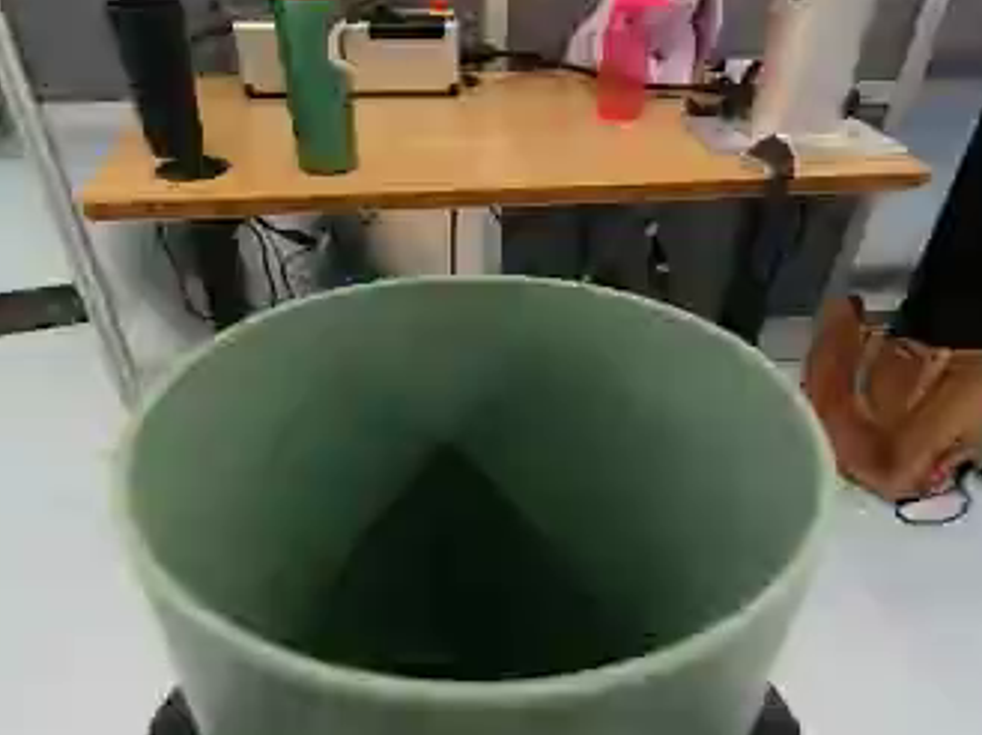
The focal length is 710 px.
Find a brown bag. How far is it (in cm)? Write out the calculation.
Pixel: (905, 404)
Edges: (869, 487), (923, 344)
Size in pixels = sqrt((923 - 869)^2 + (487 - 344)^2) = 153 px
Real size ≈ 30.7 cm
Depth = focal length * real size / size in pixels = 710 * 30.7 / 153 = 142.5 cm
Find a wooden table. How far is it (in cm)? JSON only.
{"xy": [547, 174], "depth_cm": 90.5}
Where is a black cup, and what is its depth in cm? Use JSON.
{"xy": [159, 85], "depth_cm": 86.8}
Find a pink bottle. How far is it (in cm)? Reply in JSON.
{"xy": [625, 55], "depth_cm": 103.0}
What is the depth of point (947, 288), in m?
1.515
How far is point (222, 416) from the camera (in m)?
0.093
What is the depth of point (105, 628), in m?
1.209
